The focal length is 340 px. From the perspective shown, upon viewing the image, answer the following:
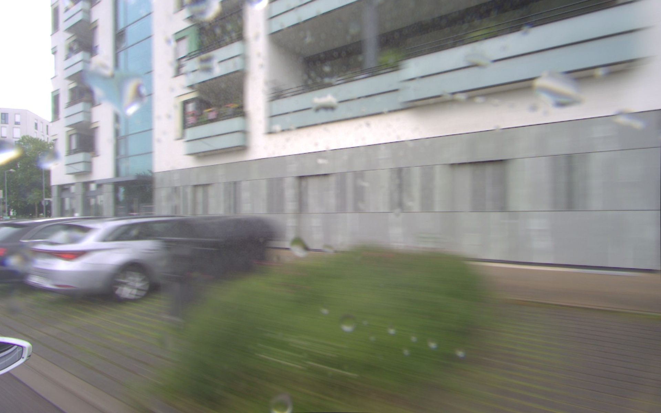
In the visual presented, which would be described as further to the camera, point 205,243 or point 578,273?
point 578,273

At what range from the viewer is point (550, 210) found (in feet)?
26.1

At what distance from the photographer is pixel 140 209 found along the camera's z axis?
17.5m

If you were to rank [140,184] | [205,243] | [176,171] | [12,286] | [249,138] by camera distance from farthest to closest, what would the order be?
[140,184] → [176,171] → [249,138] → [12,286] → [205,243]

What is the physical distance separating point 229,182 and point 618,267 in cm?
1235

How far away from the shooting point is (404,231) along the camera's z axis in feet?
32.2

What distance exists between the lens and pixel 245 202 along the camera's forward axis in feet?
43.3

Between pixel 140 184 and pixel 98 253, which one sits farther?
pixel 140 184

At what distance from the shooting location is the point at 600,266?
7430mm

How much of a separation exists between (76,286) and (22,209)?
3154 inches

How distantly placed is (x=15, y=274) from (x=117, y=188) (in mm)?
13826

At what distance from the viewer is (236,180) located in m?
13.5

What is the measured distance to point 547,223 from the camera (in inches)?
314

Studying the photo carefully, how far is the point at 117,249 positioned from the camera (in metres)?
5.76

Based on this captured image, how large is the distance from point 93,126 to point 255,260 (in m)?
21.1

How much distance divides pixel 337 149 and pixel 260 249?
7.09m

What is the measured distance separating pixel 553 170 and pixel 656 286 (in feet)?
9.69

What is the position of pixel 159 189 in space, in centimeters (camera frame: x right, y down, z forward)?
(-830, -109, 1633)

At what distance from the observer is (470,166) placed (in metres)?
8.99

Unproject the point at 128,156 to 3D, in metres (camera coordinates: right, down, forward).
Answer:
(-10.81, -2.91, 18.09)

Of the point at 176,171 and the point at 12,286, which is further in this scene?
the point at 176,171

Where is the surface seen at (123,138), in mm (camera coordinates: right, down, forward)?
(-11352, -3931, 18507)

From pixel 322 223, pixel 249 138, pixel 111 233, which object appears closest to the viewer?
pixel 111 233
